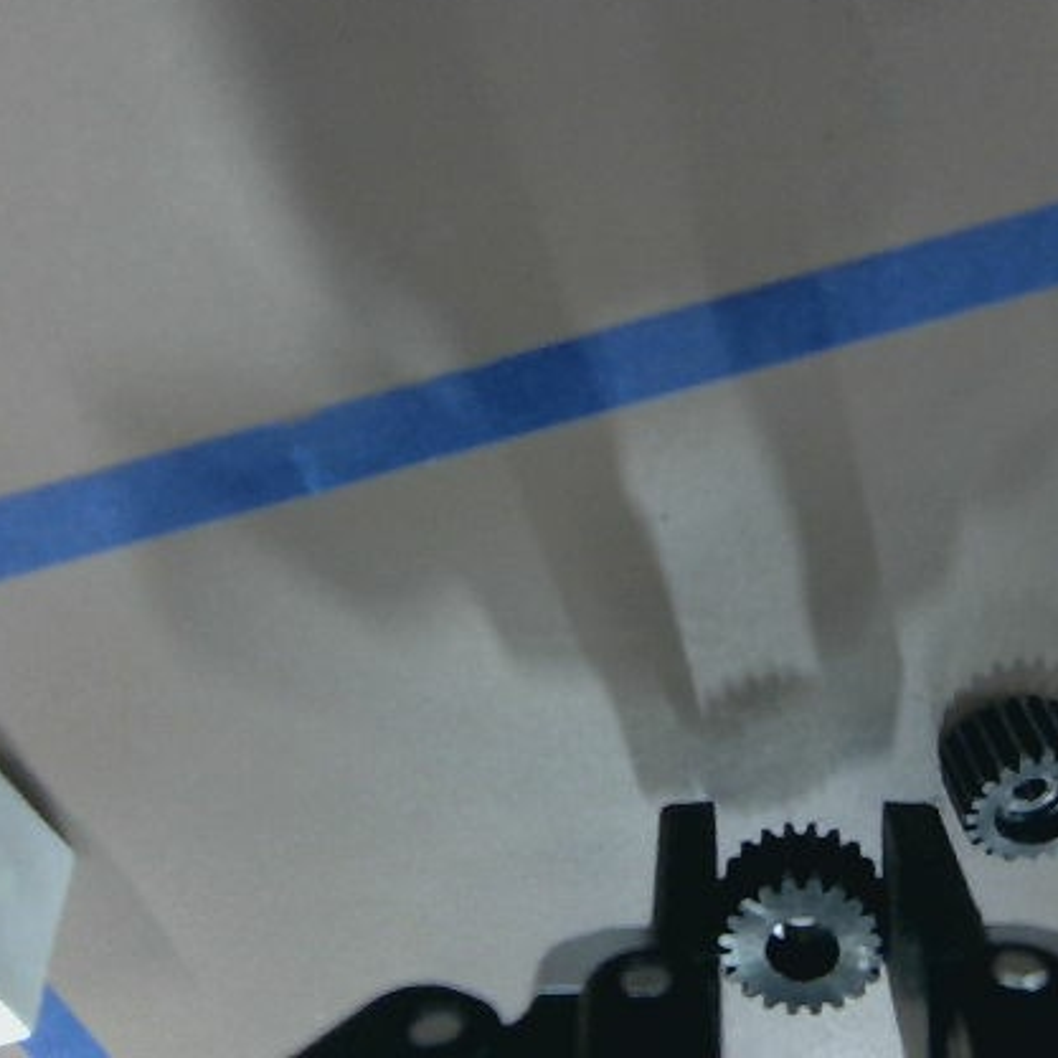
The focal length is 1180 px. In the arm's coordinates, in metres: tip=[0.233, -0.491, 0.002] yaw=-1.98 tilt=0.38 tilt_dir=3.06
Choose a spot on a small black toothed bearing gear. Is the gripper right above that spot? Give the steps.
Small black toothed bearing gear: at (1023, 772)
Where the gripper would land: (798, 875)
Error right in the picture ≈ 0.031 m
Error up in the picture ≈ 0.014 m
Picture right, in the arm's axes = (cos(yaw), sin(yaw)) = (cos(-1.98), sin(-1.98)) = (-0.398, -0.917)
Picture up, in the arm's axes = (-sin(yaw), cos(yaw)) = (0.917, -0.398)
Move = error right × picture right + error up × picture up = 0.031 × (-0.398, -0.917) + 0.014 × (0.917, -0.398) = (0.001, -0.034) m
Goal = tip + move = (0.233, -0.491) + (0.001, -0.034) = (0.234, -0.525) m
Length of the move = √(0.001² + (-0.034)²) = 0.034 m
Lined up (within 0.02 m)? 0.034 ≥ 0.02, so no
